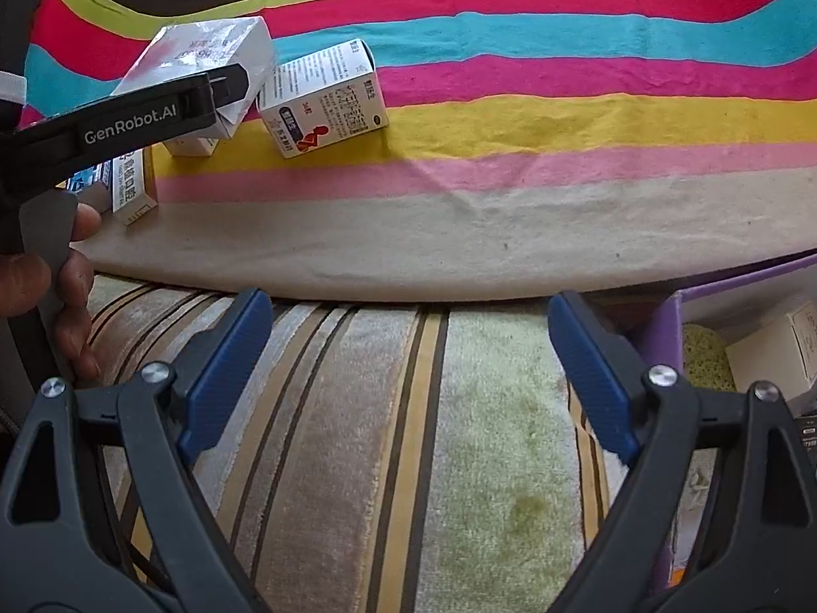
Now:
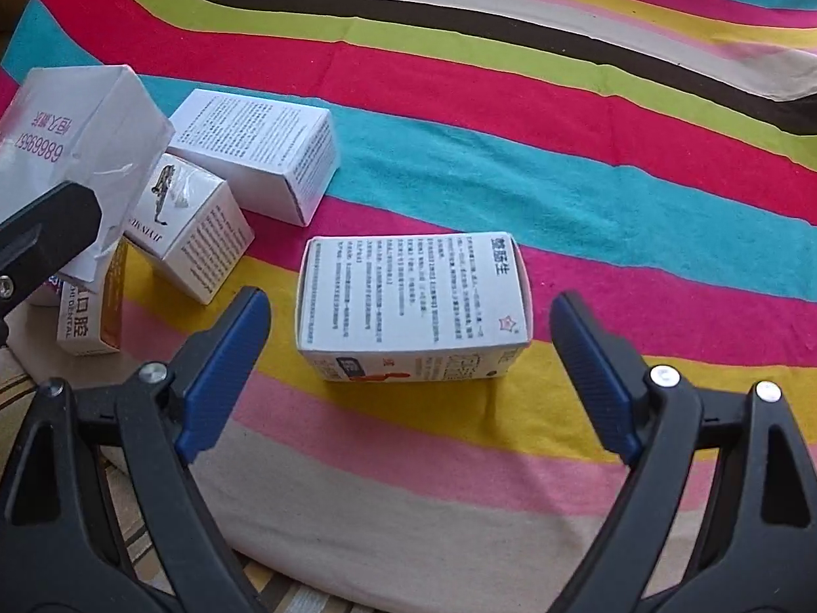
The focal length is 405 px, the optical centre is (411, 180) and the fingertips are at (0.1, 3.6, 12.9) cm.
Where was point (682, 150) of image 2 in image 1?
out of view
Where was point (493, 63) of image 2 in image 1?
out of view
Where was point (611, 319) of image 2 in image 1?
[456, 85]
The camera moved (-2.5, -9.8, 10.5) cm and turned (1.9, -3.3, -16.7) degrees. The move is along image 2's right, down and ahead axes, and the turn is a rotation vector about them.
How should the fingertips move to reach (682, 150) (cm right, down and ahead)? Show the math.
In image 1: out of view, so can't triangulate
Depth ≈ 21.6 cm
Right of the camera ≈ 17.3 cm
Down from the camera ≈ -1.9 cm
From the fingertips = (right, down, depth) - fingertips = (17.3, -1.9, 21.6) - (0.1, 3.6, 12.9) = (17.2, -5.5, 8.7) cm
Between the fingers? no
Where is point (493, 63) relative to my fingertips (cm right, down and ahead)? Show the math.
In image 1: out of view, so can't triangulate
Depth ≈ 26.6 cm
Right of the camera ≈ 5.6 cm
Down from the camera ≈ -8.0 cm
From the fingertips = (right, down, depth) - fingertips = (5.6, -8.0, 26.6) - (0.1, 3.6, 12.9) = (5.5, -11.6, 13.7) cm
Between the fingers? no
